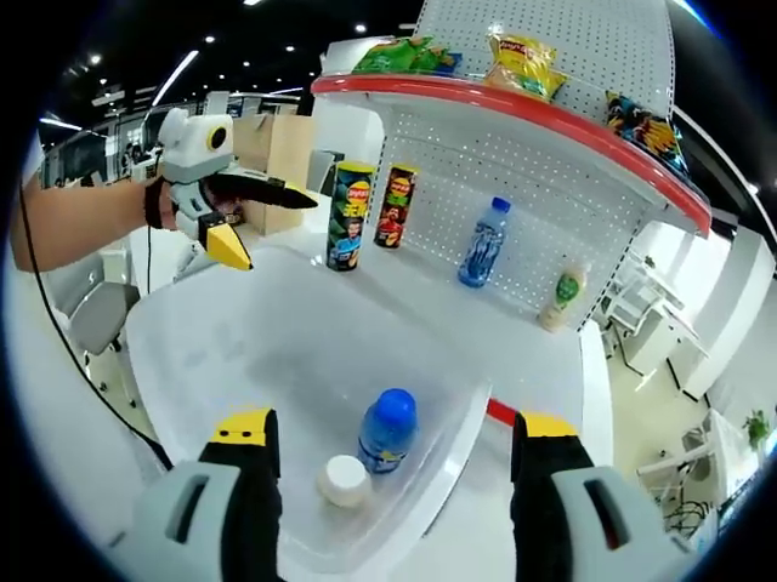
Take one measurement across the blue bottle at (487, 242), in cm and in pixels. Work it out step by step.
Real size ≈ 6.6 cm
Opposite edges: (472, 237), (501, 248)
Apparent size = √((501 - 472)² + (248 - 237)²) = 31 px
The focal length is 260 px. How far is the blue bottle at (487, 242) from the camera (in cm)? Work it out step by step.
Depth = focal length · real size / apparent size = 260 · 6.6 / 31 = 55.4 cm
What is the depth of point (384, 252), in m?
0.612
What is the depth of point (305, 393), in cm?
42.0
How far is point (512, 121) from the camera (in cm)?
27.4
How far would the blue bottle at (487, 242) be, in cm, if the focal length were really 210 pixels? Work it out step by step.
Depth = focal length · real size / apparent size = 210 · 6.6 / 31 = 44.7 cm
